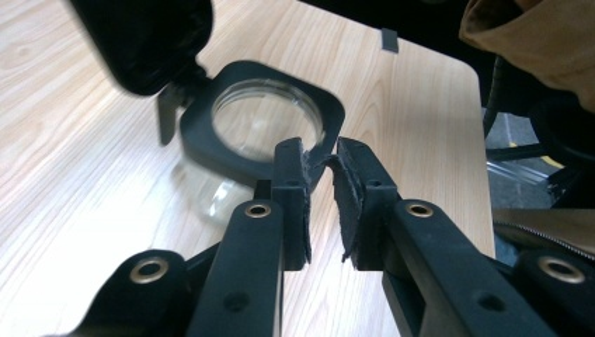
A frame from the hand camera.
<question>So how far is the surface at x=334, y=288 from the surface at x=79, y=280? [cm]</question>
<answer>15.2 cm</answer>
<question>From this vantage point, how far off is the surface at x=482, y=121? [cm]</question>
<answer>32.5 cm</answer>
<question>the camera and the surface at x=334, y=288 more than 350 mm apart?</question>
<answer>no</answer>
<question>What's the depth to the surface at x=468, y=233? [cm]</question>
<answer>24.2 cm</answer>
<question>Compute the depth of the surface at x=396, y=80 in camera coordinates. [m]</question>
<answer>0.335 m</answer>
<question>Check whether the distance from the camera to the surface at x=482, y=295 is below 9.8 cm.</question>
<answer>yes</answer>
